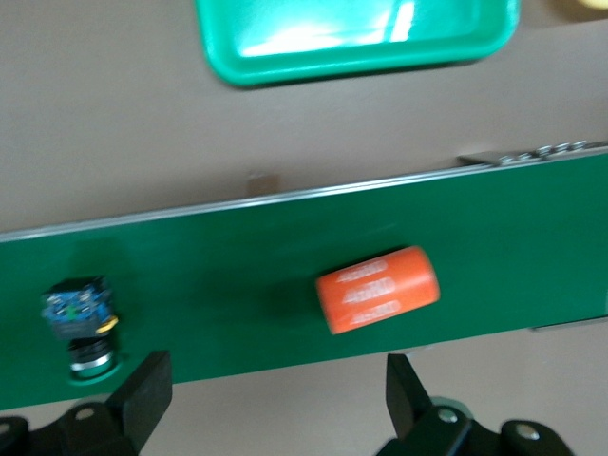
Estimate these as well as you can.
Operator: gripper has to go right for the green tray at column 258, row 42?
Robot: no
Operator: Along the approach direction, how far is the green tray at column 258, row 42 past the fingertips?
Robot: about 16.7 cm
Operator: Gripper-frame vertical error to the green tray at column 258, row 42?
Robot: up 19.9 cm
